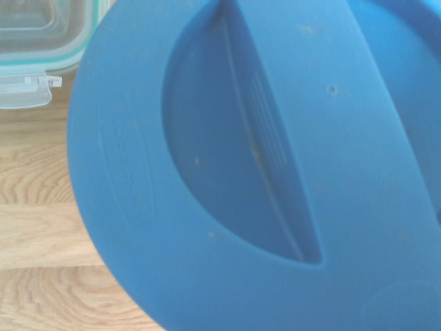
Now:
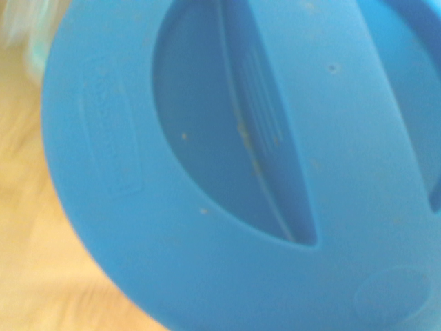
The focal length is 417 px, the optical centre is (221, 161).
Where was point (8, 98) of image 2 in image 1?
out of view
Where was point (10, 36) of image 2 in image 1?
out of view
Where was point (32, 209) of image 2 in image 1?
out of view
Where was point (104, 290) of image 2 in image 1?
[40, 284]
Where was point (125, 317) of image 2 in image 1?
[63, 310]
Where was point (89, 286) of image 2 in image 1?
[25, 281]
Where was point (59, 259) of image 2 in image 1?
out of view
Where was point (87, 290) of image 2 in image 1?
[22, 285]
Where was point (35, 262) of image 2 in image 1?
out of view
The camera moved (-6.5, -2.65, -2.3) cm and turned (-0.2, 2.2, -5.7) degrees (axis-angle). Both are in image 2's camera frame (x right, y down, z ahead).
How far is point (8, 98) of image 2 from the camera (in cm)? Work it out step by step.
In image 1: out of view, so can't triangulate
Depth: about 37.5 cm
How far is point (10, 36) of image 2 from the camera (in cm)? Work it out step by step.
In image 1: out of view, so can't triangulate
Depth: about 38.9 cm
